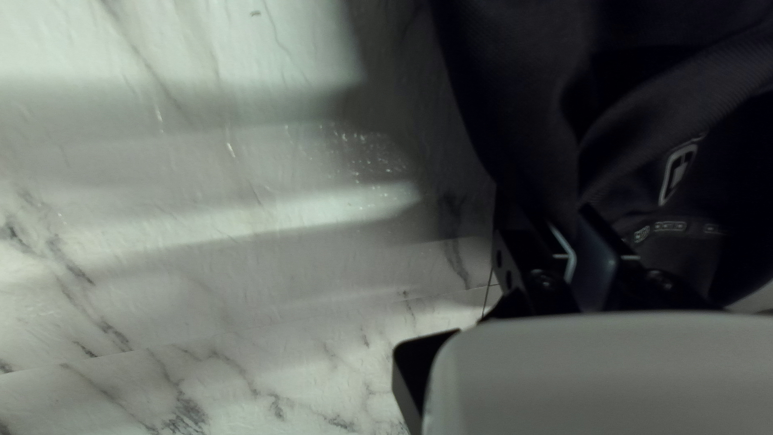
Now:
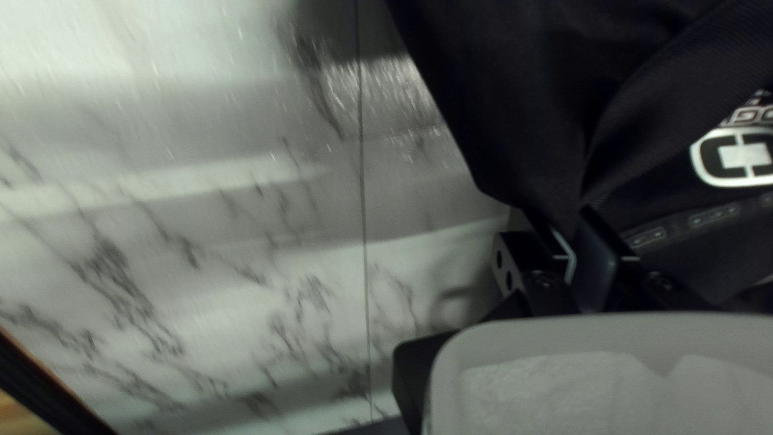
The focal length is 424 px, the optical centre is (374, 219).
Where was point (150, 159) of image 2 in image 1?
[255, 322]
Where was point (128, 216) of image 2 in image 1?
[218, 376]
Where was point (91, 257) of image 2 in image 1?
[168, 416]
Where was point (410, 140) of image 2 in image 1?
hidden
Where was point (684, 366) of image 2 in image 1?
on the gripper
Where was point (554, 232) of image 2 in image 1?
on the gripper
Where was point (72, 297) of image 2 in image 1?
out of view
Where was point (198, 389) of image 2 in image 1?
out of view
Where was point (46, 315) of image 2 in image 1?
out of view
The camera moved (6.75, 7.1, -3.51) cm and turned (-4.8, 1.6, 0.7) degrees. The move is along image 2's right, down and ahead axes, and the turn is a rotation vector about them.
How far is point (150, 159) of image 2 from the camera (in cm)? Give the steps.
Match in image 1: (255, 322)
Lens distortion: small
With the camera's turn undone = (255, 322) rotated by (4.8, -1.6, -0.7) degrees = (245, 287)
Parallax in y = 287 − 159 = 128 px
Pixels from centre = 287 − 219 = 68 px
Depth = (focal length × move down − pixels from centre × move ahead) ÷ parallax = (424 × 7.1 − 68 × (-3.51)) ÷ 128 = (3010.4 − (-238.68)) ÷ 128 = 3249.08 ÷ 128 = 25.4 cm
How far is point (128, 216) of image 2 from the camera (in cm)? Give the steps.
Match in image 1: (218, 376)
Lens distortion: small
With the camera's turn undone = (218, 376) rotated by (4.8, -1.6, -0.7) degrees = (211, 340)
Parallax in y = 340 − 216 = 124 px
Pixels from centre = 340 − 219 = 121 px
Depth = (focal length × move down − pixels from centre × move ahead) ÷ parallax = (424 × 7.1 − 121 × (-3.51)) ÷ 124 = (3010.4 − (-424.71)) ÷ 124 = 3435.11 ÷ 124 = 27.7 cm
